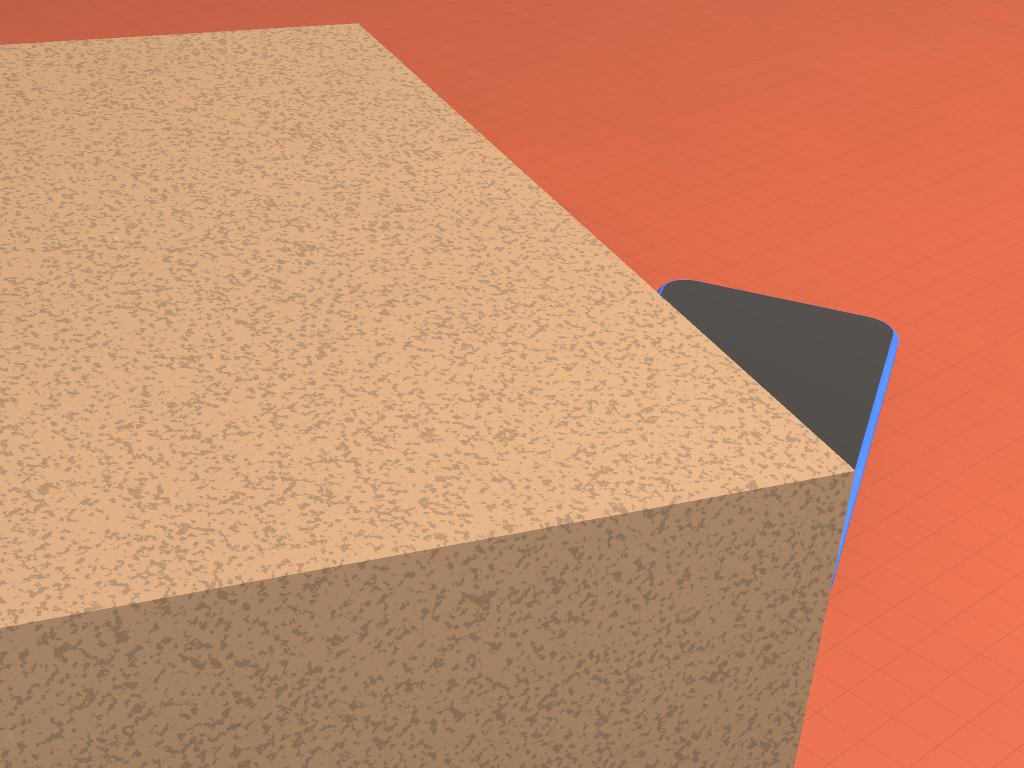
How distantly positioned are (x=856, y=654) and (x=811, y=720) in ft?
0.097

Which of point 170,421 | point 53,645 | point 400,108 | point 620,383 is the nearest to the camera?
point 53,645

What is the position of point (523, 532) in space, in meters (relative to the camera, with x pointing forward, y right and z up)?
(0.305, 0.002, -0.023)

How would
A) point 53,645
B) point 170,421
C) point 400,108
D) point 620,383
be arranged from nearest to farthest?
point 53,645
point 170,421
point 620,383
point 400,108

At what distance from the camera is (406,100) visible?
464 mm

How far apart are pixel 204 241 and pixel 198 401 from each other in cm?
6.4

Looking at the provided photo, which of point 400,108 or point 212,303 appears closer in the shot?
point 212,303

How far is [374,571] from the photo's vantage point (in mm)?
295

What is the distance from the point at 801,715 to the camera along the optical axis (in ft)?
1.167

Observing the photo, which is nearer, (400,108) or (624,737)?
(624,737)

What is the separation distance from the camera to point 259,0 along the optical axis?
0.832 m

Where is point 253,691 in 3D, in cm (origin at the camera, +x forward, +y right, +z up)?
(29.7, -4.0, -4.7)

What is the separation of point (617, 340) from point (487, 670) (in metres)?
0.077

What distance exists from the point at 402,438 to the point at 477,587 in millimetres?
32

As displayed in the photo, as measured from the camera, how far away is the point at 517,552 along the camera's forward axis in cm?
30.6

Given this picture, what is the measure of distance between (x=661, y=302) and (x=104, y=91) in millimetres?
153

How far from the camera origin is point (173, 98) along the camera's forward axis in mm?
451

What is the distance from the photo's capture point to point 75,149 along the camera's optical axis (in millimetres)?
420

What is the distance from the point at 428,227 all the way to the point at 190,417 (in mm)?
93

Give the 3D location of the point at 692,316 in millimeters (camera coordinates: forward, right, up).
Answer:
(583, 54, 20)

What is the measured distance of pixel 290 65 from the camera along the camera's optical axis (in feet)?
1.567

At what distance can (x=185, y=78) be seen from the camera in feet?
1.520

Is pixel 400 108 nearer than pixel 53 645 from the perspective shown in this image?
No
